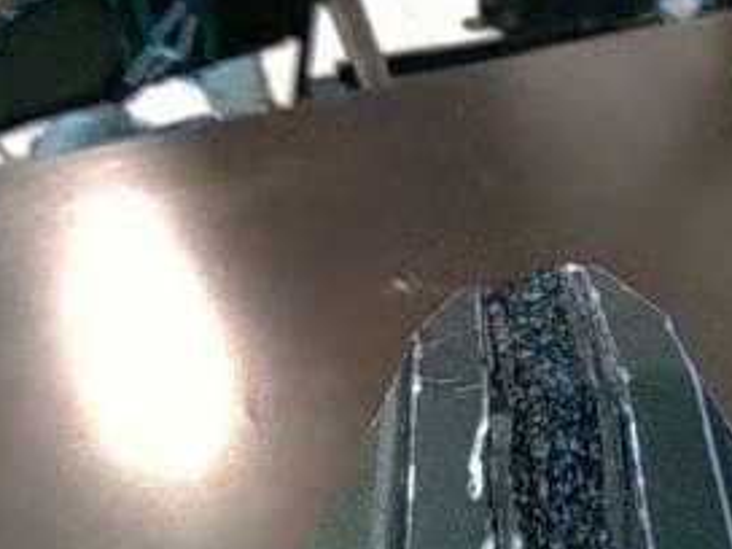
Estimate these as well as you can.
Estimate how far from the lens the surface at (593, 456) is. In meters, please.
0.078 m

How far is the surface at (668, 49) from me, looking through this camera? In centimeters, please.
83.7 cm

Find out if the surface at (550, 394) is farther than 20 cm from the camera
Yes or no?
No

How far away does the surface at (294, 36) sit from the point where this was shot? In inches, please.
43.1 in

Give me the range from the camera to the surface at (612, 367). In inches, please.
3.4 in

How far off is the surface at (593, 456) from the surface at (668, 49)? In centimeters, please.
81.3 cm

